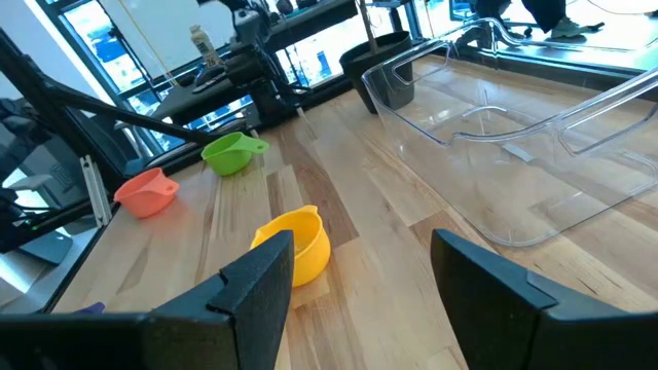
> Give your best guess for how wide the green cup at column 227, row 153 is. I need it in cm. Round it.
9 cm
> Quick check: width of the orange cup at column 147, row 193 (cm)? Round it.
8 cm
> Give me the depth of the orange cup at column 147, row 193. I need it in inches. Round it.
22 in
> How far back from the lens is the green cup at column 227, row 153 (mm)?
550 mm
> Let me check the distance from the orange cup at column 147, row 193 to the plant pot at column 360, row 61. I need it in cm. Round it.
41 cm
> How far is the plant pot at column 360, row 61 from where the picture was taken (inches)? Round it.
20 in
